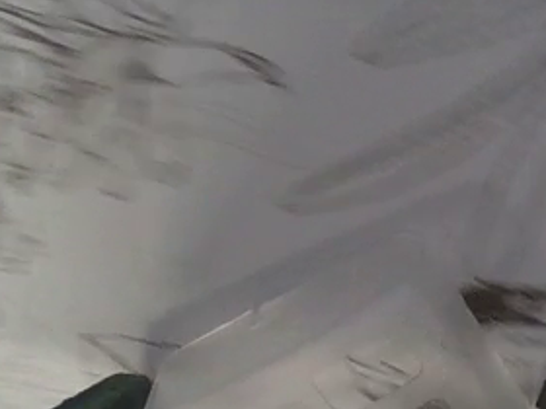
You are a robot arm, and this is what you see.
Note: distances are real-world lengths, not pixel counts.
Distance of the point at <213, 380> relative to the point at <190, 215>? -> Roughly 3.4 centimetres.
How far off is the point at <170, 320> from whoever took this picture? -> About 14.9 centimetres from the camera.
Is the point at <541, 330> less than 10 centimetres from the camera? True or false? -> False
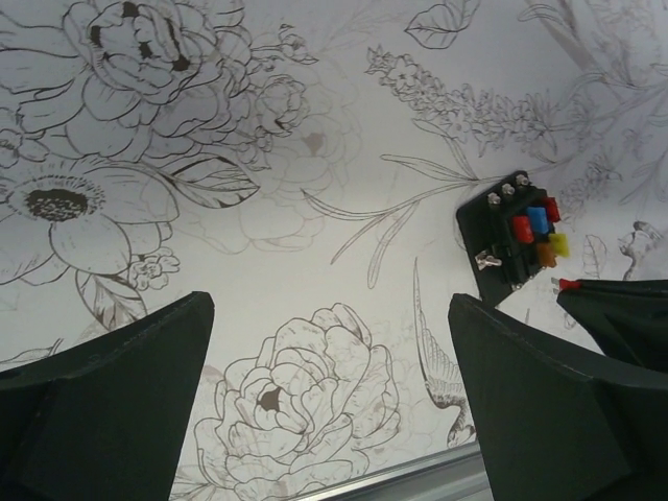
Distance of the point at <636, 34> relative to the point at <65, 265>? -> Roughly 45.0 centimetres.
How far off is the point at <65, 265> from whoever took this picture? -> About 18.7 centimetres from the camera.
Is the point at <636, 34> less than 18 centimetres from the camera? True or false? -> False
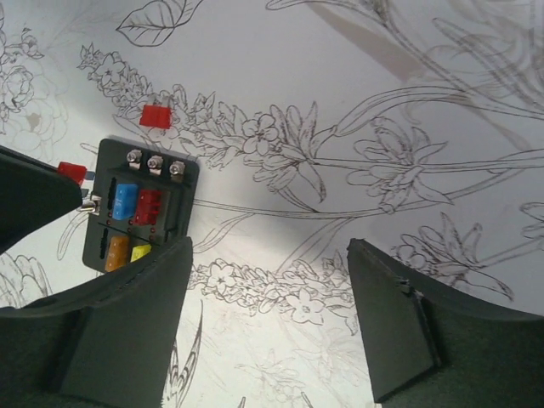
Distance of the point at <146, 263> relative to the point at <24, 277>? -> Roughly 20.4 centimetres.
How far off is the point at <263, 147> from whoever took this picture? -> About 18.1 centimetres from the camera.
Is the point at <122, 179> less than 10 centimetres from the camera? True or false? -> False
